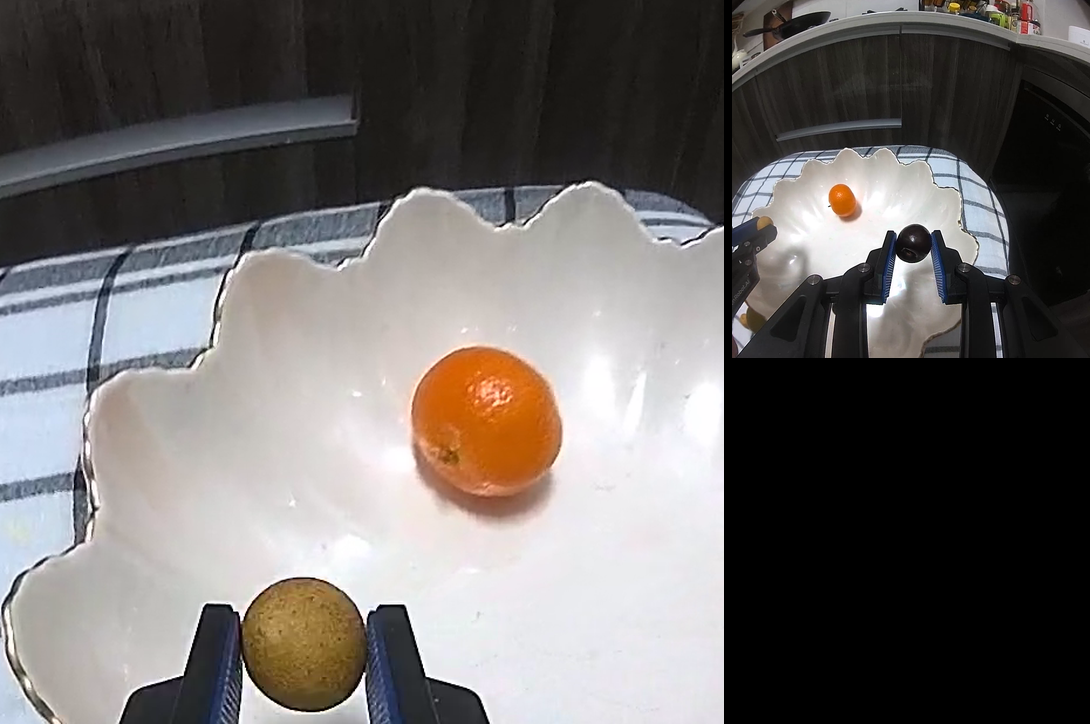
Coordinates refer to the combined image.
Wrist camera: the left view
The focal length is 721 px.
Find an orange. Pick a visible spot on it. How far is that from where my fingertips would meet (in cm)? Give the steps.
Where the fingertips would meet: pixel (299, 631), depth ≈ 13.1 cm
Orange: pixel (486, 435), depth ≈ 19.9 cm
Ahead = object depth − fingertip depth = 19.9 − 13.1 = 6.8 cm
Right of the fingertips ≈ 5.3 cm
Down from the fingertips ≈ -3.7 cm
Total distance = √(ahead² + right² + down²) = √(6.8² + 5.3² + (-3.7)²) = 9.4 cm
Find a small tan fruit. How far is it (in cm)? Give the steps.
Pixel: (303, 643)
Edges: (305, 578), (305, 713)
Size in pixels = 713 − 578 = 135 px
Real size ≈ 2.3 cm
Distance = focal length × real size / size in pixels = 721 × 2.3 / 135 = 12.3 cm
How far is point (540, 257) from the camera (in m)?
0.235
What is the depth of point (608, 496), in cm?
22.3
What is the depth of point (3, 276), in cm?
33.2
